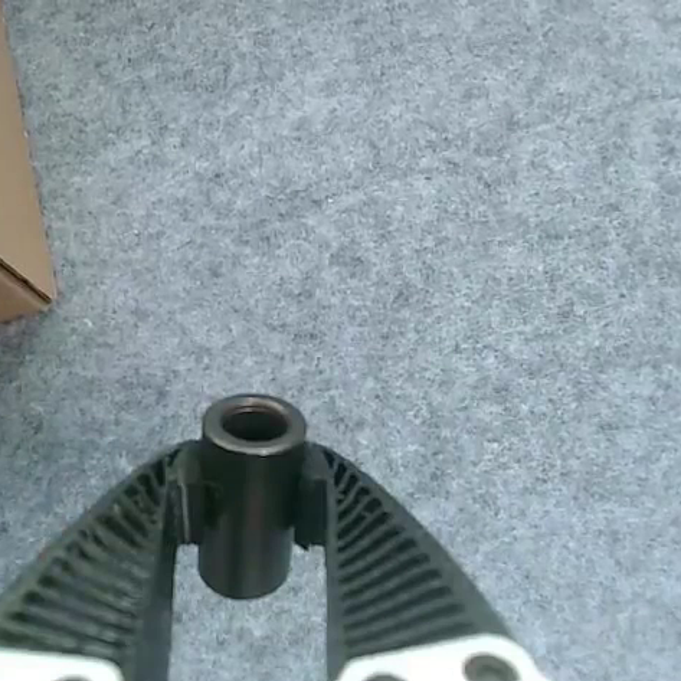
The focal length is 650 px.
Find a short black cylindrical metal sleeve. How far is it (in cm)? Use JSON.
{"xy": [252, 445], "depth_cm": 11.3}
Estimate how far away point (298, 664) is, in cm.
17.6
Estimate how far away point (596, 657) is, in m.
0.17
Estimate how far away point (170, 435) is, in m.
0.20
